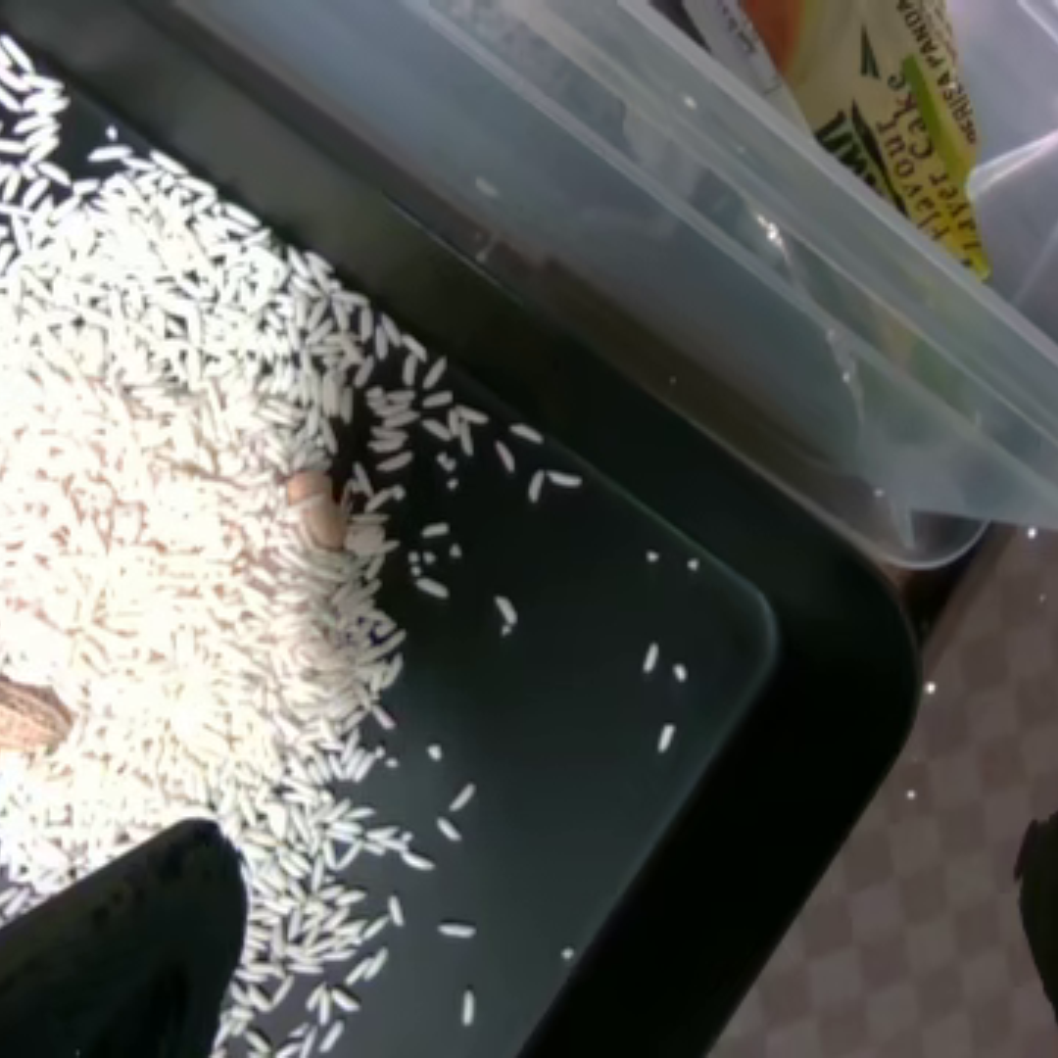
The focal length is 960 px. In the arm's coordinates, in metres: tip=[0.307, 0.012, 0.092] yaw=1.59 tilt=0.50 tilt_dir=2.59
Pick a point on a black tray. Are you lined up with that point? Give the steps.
Black tray: pixel (648, 677)
Spot straight below the gripper: (476, 679)
Error right in the picture ≈ 0.036 m
Error up in the picture ≈ -0.001 m
Picture right, in the arm's axes = (cos(yaw), sin(yaw)) = (cos(1.59), sin(1.59)) = (-0.019, 1.000)
Picture up, in the arm's axes = (-sin(yaw), cos(yaw)) = (-1.000, -0.019)
Move = error right * picture right + error up * picture up = 0.036 * (-0.019, 1.000) + (-0.001) * (-1.000, -0.019) = (0.000, 0.036) m
Goal = tip + move = (0.307, 0.012) + (0.000, 0.036) = (0.307, 0.048) m
Length of the move = sqrt(0.000^2 + 0.036^2) = 0.036 m
Lined up (within 0.02 m)? 0.036 >= 0.02, so no
